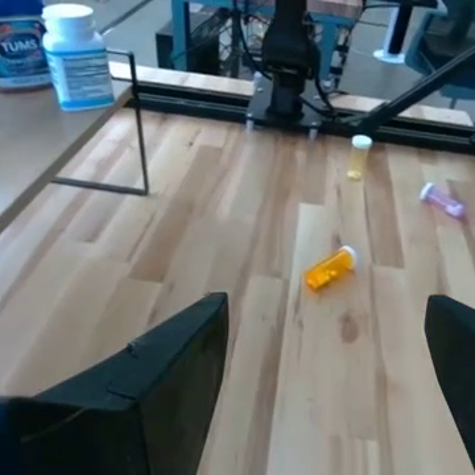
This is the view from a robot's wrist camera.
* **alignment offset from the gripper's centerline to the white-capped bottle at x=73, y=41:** Left 8 in, up 4 in
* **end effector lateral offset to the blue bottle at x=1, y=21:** Left 11 in
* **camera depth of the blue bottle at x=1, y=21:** 15 in
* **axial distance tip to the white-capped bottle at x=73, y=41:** 12 in
